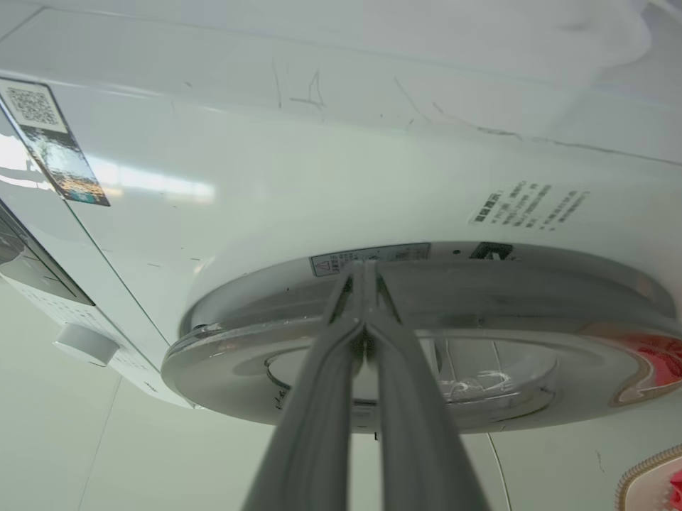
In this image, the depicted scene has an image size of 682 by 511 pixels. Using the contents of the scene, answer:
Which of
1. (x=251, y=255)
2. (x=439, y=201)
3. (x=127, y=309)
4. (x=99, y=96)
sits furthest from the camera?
(x=127, y=309)

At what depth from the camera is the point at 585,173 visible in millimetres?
155

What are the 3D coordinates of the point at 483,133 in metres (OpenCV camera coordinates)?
(0.062, -0.054, 0.151)

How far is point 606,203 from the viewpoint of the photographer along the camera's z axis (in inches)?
6.65

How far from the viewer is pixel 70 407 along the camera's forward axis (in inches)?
33.24

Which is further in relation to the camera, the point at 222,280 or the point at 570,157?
the point at 222,280

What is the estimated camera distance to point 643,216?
0.18m

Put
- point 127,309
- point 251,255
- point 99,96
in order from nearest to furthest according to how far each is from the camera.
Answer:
point 99,96 → point 251,255 → point 127,309

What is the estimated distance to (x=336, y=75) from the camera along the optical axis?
0.16 m

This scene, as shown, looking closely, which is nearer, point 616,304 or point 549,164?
point 549,164

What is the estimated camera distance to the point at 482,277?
0.608ft

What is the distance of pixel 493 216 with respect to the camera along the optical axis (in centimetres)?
17.8

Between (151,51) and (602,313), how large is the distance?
0.26m

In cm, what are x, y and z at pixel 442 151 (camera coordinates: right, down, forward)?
(4.3, -4.5, 14.8)

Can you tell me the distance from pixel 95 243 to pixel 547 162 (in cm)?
24.6

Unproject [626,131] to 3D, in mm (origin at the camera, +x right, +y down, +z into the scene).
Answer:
(141, -62, 163)

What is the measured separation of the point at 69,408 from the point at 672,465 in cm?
115.6

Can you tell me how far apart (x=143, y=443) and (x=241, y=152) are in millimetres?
885

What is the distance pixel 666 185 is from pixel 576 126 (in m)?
0.05

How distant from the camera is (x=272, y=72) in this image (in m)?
0.15

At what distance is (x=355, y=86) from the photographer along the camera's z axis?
0.506 ft

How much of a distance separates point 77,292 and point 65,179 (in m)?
0.14

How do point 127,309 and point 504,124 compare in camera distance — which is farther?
point 127,309
